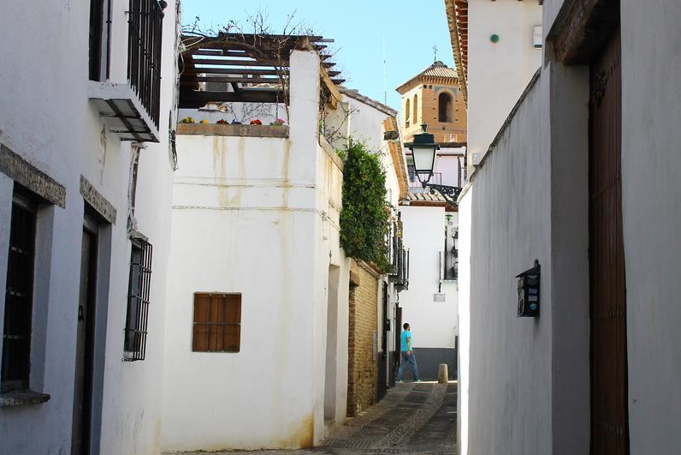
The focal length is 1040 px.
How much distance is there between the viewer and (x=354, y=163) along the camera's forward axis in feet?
60.6

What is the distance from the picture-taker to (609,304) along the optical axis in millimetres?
5785

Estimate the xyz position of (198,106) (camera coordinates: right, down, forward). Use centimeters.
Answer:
(-242, -205, 1783)

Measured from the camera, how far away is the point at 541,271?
6816mm

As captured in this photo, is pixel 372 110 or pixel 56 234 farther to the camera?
pixel 372 110

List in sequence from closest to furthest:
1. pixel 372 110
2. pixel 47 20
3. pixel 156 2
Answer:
1. pixel 47 20
2. pixel 156 2
3. pixel 372 110

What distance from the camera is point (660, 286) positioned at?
156 inches

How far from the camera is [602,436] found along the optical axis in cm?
592

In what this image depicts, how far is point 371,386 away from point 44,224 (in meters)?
17.1

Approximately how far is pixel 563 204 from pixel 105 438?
4621 mm

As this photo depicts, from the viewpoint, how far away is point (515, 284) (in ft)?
26.5

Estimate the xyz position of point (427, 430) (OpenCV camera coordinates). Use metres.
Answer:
(1.52, 3.54, 18.28)

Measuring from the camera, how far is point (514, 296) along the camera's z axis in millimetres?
8160

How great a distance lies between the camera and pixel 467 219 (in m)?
12.5

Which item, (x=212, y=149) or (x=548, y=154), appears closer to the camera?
(x=548, y=154)

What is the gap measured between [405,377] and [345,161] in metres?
18.1

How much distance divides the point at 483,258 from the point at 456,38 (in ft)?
23.6

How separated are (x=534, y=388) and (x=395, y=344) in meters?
25.3

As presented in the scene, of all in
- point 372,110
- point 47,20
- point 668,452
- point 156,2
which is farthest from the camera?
point 372,110

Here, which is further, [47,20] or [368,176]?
[368,176]

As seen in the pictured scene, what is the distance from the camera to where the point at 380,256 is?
21.7 m

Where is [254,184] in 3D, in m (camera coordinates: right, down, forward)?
(-1.25, -0.62, 15.20)

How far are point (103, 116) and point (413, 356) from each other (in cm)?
2734
